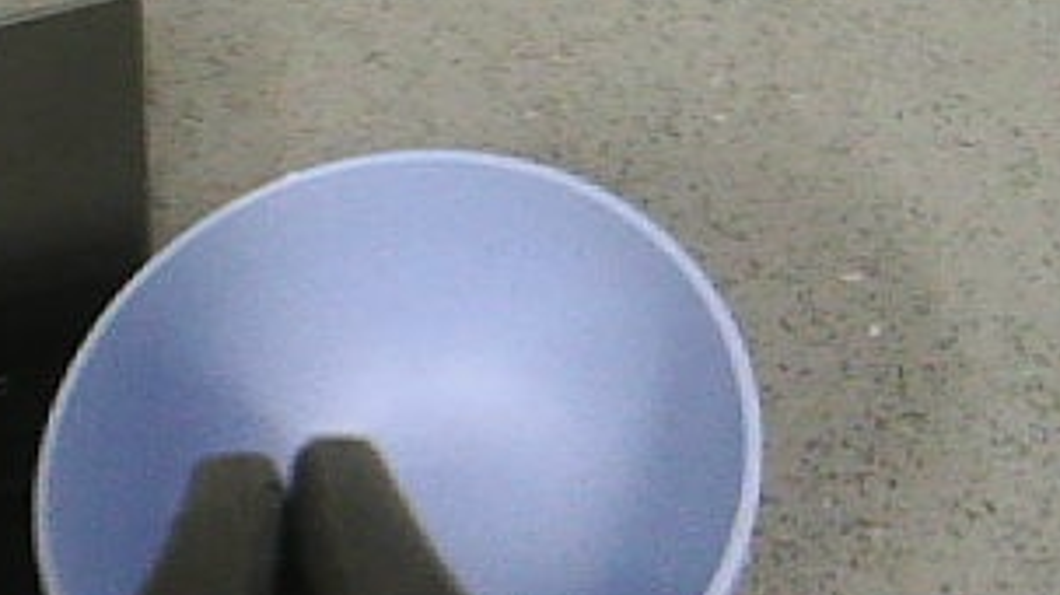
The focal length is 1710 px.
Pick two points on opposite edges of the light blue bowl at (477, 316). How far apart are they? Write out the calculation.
Real size ≈ 14.9 cm
Edge pixels: (69, 372), (759, 490)
Size in pixels = √((759 - 69)² + (490 - 372)²) = 700 px
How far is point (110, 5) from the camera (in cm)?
56.3
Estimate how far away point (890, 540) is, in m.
0.385
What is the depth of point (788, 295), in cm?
43.3
